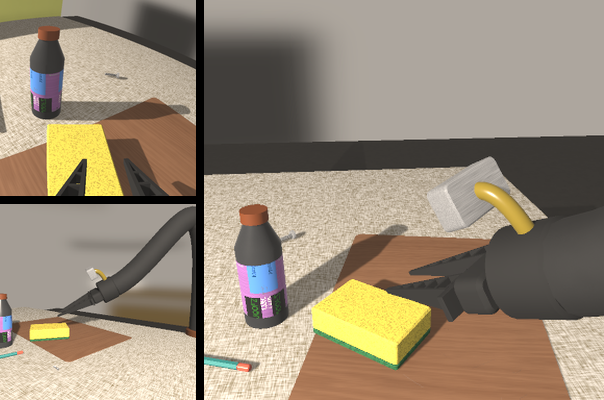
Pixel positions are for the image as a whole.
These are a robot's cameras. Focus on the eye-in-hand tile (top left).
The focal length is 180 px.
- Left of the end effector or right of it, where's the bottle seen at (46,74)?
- left
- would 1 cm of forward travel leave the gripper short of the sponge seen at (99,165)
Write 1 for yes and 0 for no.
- 1
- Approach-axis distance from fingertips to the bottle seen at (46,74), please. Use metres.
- 0.09 m
